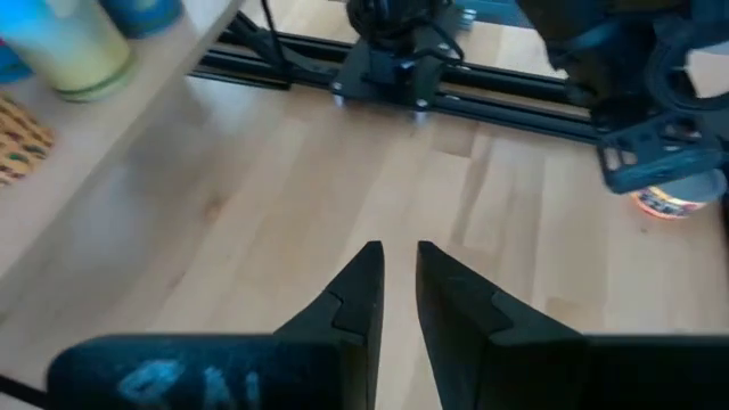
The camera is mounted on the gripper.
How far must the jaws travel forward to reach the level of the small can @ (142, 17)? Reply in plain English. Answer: Roughly 0.242 m.
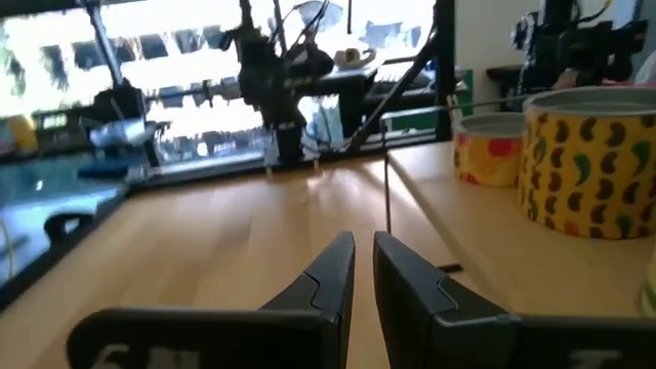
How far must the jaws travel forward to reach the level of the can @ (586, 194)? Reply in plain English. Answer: Roughly 0.042 m.
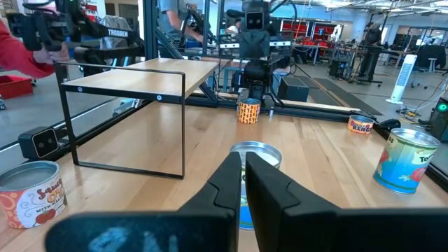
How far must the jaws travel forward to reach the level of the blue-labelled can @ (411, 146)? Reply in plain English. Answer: Roughly 0.236 m.
